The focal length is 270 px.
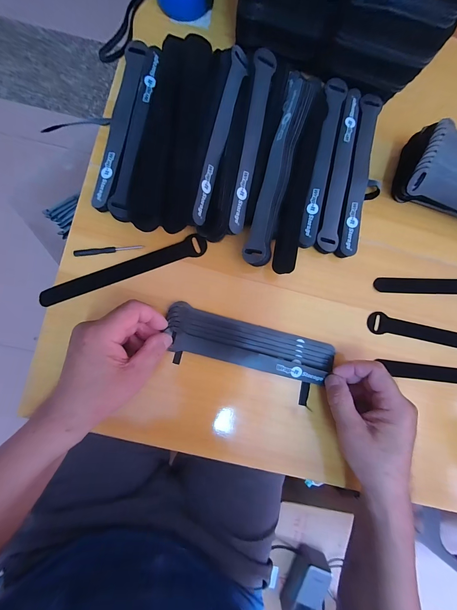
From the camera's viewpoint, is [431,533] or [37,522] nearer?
[37,522]

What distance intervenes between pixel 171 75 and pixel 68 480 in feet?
1.703

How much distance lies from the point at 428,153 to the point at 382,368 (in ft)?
0.758

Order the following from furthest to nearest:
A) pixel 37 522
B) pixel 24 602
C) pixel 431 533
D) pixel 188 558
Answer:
pixel 431 533 > pixel 37 522 > pixel 188 558 > pixel 24 602

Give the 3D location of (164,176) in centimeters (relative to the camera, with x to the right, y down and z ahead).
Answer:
(-6.4, -12.7, 27.3)

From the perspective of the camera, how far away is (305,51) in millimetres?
296

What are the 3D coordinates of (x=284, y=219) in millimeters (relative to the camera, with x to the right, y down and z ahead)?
(62, -96, 307)

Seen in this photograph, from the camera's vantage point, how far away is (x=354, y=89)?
33.0 centimetres

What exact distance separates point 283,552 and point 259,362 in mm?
558

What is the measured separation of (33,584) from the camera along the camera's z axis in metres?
0.265

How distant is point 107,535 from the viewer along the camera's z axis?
14.47 inches

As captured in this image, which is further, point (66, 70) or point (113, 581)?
point (66, 70)

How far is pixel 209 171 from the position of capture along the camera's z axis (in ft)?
0.961

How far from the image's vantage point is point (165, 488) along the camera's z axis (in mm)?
429

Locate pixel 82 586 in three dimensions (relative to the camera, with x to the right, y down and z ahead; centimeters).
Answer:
(-14.0, 27.1, 26.4)

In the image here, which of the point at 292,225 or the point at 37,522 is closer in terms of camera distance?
the point at 292,225

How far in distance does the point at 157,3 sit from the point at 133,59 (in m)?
0.088

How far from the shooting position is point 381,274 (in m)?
0.345

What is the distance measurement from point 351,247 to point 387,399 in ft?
0.554

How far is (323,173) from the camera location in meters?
0.321

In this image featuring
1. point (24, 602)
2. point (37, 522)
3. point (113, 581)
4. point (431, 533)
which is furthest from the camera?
point (431, 533)

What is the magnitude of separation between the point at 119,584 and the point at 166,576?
4.7 cm

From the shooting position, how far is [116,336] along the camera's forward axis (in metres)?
0.257
